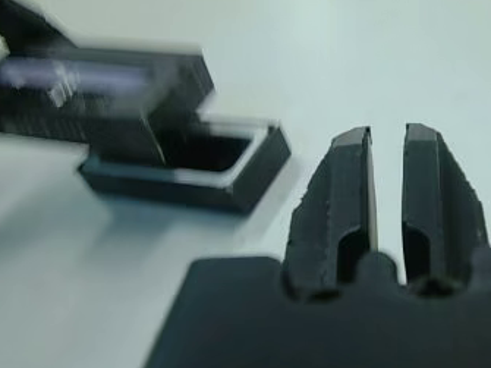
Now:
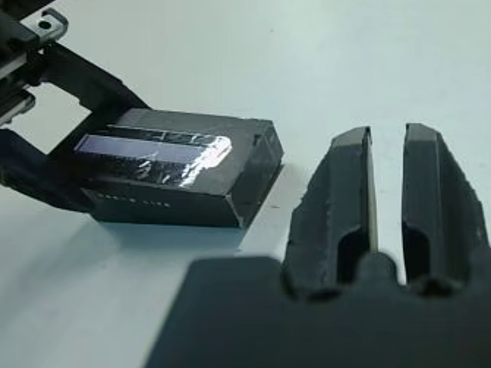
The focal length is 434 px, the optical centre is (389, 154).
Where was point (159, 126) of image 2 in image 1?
moved
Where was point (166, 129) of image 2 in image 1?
moved
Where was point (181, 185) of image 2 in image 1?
moved
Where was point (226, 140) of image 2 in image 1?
moved
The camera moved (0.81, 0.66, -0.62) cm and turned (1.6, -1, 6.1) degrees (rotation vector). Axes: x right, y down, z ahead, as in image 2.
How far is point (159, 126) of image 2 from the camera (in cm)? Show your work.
Match in image 1: it moved, so can't triangulate
Estimated depth ≈ 24.5 cm
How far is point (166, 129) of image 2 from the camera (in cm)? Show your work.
Match in image 1: it moved, so can't triangulate
Estimated depth ≈ 24.2 cm
